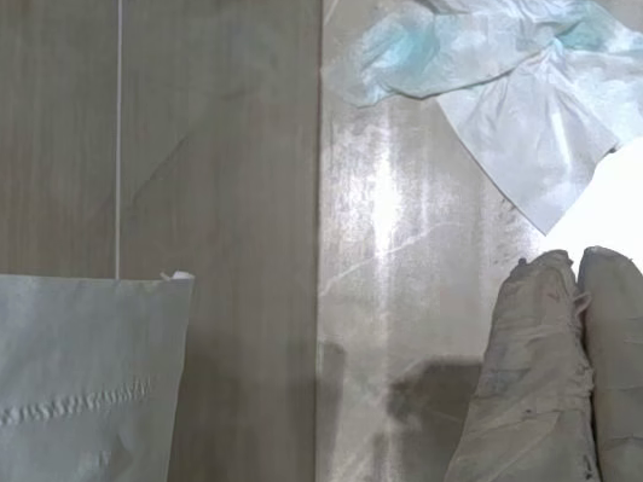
> does the spot at pixel x=117, y=434 exceed 9.8cm in distance from the camera
(yes/no)
yes
> Determine the distance from the spot at pixel x=386, y=364 to the spot at pixel x=539, y=93.
24.1cm
> How far into the scene is the spot at pixel x=386, y=364, counting from the camera?
60.7cm
> How far from the spot at pixel x=337, y=295 is the spot at pixel x=301, y=360?
6.3cm
